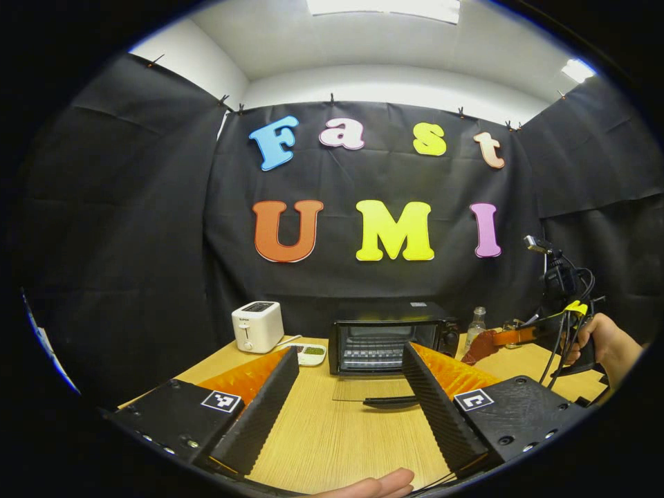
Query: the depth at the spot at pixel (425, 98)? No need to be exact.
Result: 0.96 m
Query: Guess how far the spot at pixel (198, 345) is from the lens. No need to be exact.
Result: 0.75 m
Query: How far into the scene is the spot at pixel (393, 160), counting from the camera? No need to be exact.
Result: 0.91 m
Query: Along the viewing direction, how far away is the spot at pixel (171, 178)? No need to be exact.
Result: 0.66 m
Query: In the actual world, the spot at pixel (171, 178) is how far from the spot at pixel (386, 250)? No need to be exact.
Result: 0.95 m
